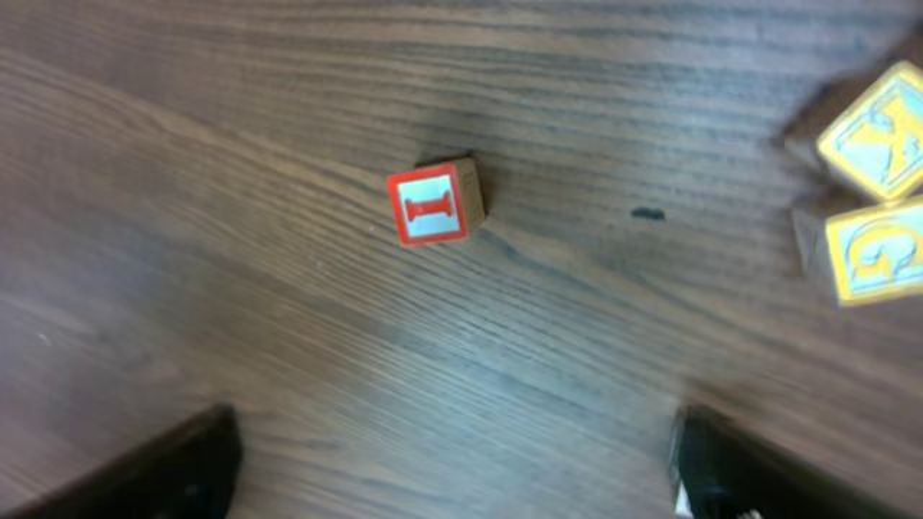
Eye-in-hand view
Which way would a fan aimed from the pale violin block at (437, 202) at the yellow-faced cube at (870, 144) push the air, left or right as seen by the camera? right
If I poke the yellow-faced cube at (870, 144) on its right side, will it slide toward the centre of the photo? yes
